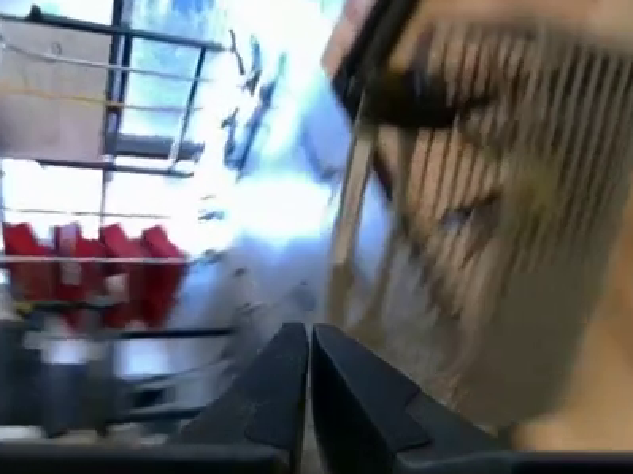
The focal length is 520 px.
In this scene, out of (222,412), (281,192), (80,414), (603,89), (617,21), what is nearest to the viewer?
(222,412)

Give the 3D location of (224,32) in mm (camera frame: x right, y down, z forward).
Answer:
(-608, -1334, 3355)

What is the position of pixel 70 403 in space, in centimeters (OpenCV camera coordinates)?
(-122.9, 83.2, 241.1)

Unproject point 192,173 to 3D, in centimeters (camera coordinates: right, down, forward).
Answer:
(-95.8, -48.7, 389.9)

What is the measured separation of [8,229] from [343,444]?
3.989 metres

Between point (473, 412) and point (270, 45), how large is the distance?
304.5 centimetres

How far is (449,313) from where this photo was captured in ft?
1.622

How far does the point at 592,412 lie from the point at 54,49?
3368 millimetres

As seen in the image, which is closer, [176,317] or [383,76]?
[383,76]

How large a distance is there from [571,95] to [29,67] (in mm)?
3375

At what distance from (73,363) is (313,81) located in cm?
191.6

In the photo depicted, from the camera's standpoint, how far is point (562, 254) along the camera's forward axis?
16.04 inches

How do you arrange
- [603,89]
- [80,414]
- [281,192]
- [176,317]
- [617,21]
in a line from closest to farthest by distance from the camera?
[603,89] → [617,21] → [80,414] → [281,192] → [176,317]

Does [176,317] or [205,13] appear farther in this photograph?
[176,317]

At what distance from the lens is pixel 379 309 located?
451mm

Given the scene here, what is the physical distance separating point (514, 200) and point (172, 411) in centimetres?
269.2

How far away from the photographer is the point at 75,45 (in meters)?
3.016

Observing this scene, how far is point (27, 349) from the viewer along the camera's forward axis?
234.6 cm

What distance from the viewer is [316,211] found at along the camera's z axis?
98.03 inches

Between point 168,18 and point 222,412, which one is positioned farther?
point 168,18

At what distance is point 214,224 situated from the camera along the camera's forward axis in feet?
12.747

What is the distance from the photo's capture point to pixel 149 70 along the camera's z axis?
3318 mm

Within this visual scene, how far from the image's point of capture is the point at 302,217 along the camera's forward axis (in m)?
2.628
